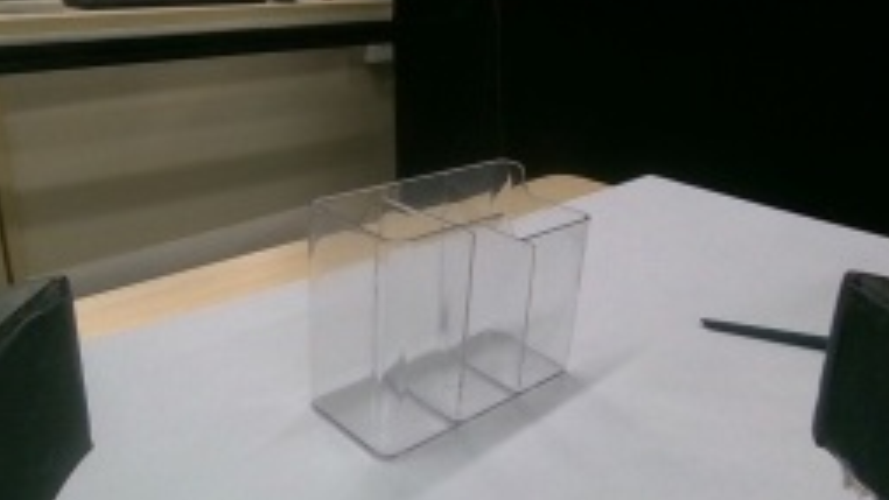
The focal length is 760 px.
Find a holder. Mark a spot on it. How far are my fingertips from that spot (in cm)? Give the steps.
Where the fingertips would meet: pixel (440, 301), depth: about 11.4 cm
Holder: pixel (446, 305), depth: about 31.7 cm
Ahead = object depth - fingertip depth = 31.7 - 11.4 = 20.3 cm
Right of the fingertips: about 2.0 cm
Down from the fingertips: about 1.5 cm
Distance = sqrt(ahead^2 + right^2 + down^2) = sqrt(20.3^2 + 2.0^2 + 1.5^2) = 20.5 cm
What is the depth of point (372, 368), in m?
0.320
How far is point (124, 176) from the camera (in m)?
1.564
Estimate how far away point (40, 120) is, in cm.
142.3
